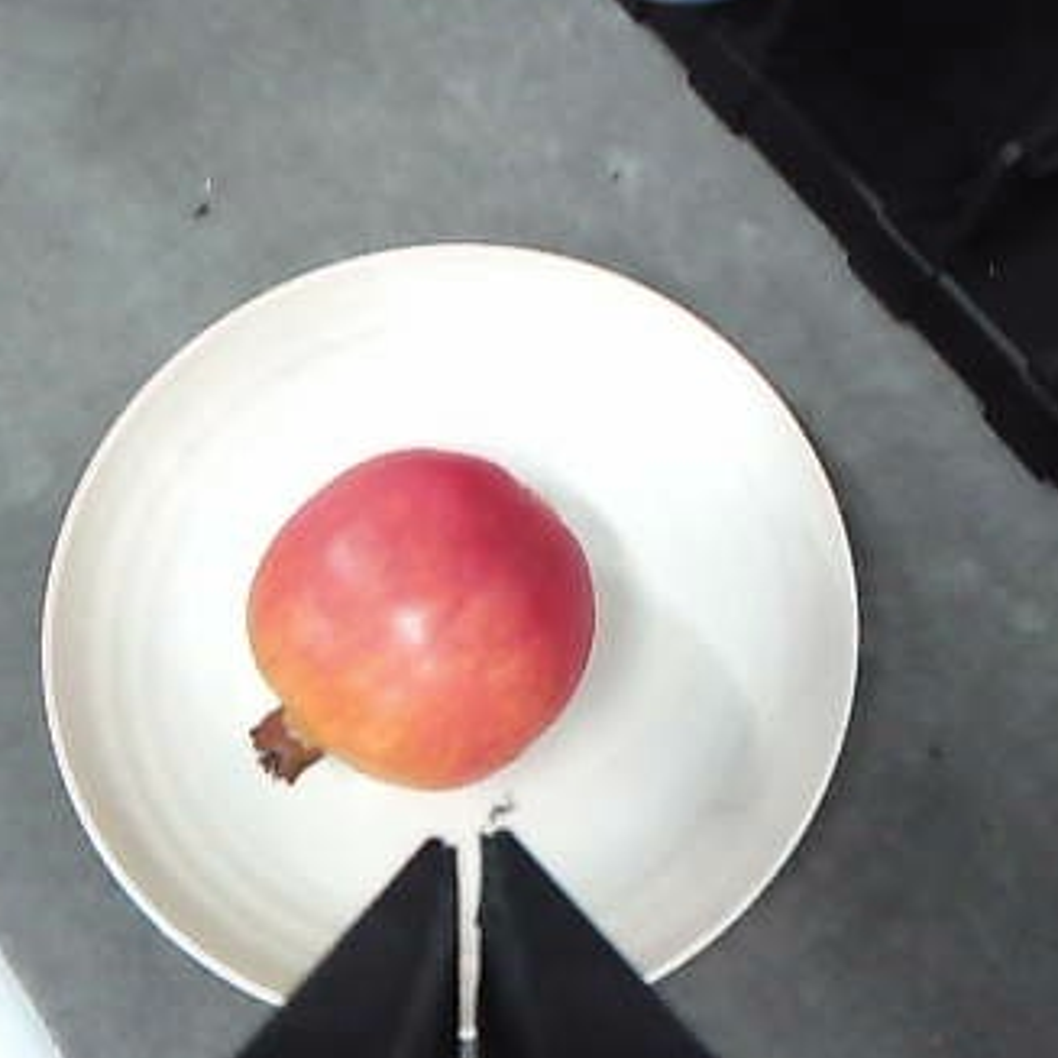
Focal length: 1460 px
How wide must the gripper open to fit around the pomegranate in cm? 8.0 cm
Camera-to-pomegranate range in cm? 31.2 cm
